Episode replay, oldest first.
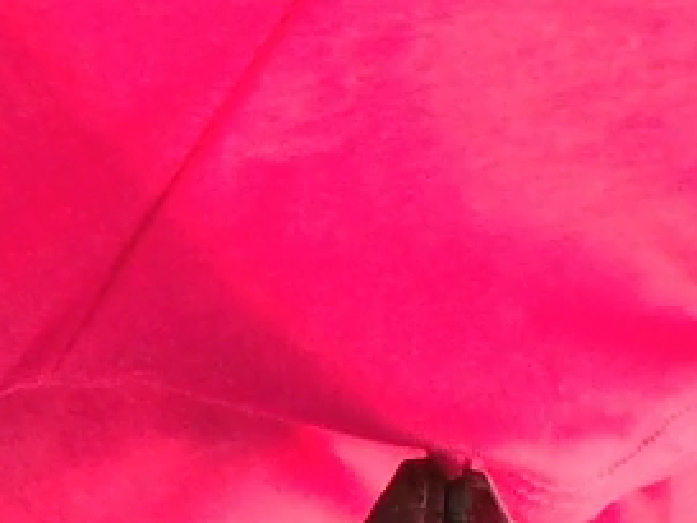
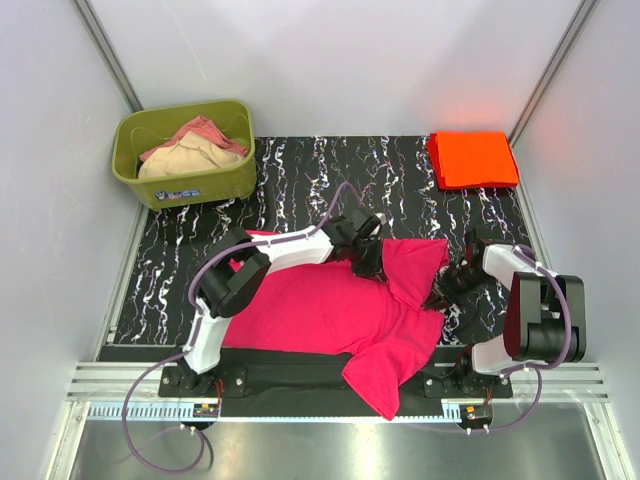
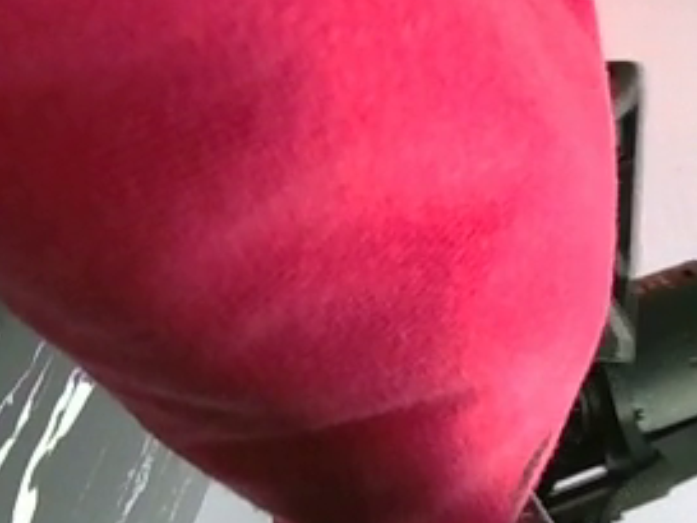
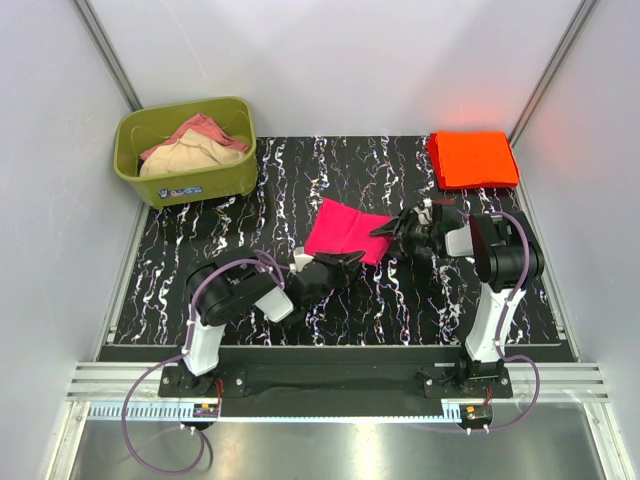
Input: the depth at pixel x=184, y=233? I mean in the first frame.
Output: That's 13.4 cm.
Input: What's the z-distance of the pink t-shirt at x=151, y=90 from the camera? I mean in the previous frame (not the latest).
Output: I'd estimate 7.0 cm.
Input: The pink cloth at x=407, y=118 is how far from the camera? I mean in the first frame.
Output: That's 14.3 cm.
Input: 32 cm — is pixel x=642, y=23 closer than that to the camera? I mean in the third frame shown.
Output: No.
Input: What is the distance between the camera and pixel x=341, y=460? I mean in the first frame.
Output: It's about 16.6 cm away.
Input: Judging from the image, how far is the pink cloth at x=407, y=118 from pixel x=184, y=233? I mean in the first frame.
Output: 3.5 cm or so.
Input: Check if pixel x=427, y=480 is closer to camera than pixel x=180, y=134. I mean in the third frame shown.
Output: No.
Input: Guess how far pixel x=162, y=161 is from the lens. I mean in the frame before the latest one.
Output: 7.2 cm, roughly.
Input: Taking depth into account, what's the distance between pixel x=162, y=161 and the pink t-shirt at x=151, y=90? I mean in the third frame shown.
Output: Straight line: 0.5 cm.
